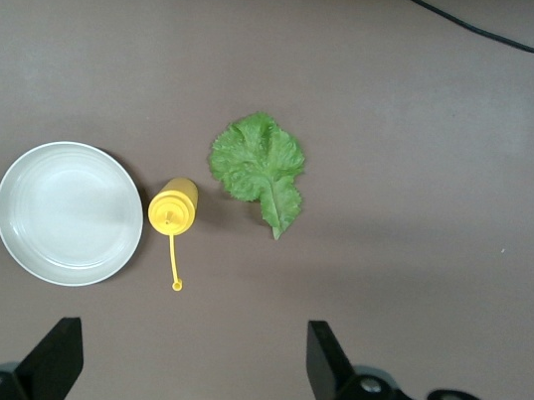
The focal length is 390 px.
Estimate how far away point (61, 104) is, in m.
0.52
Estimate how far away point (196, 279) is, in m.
0.55
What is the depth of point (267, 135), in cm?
51.0
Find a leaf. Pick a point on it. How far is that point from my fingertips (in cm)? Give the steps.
Where the fingertips would meet: pixel (197, 329), depth ≈ 16.4 cm
Leaf: pixel (259, 163), depth ≈ 51.2 cm
Ahead = object depth - fingertip depth = 51.2 - 16.4 = 34.8 cm
Right of the fingertips ≈ 5.8 cm
Down from the fingertips ≈ -9.4 cm
Total distance = √(ahead² + right² + down²) = √(34.8² + 5.8² + (-9.4)²) = 36.5 cm
